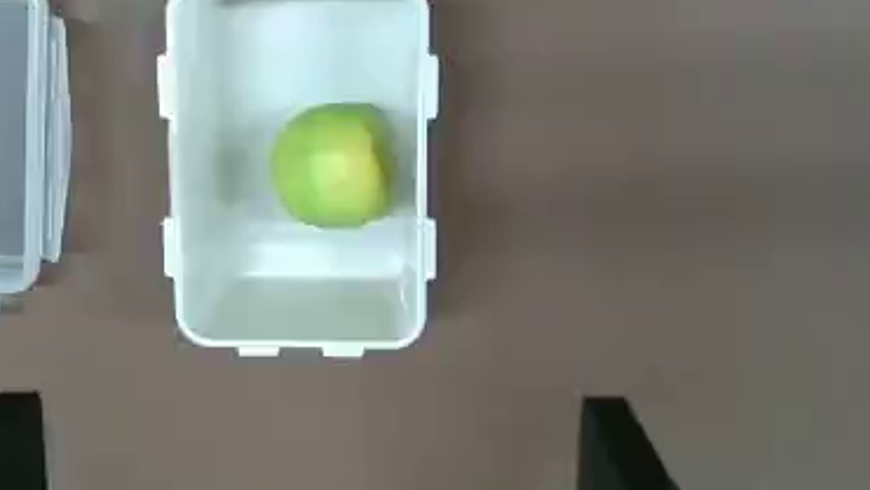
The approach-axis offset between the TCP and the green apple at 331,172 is 40.4 centimetres.
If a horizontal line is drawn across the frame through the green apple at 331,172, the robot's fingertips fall below it.
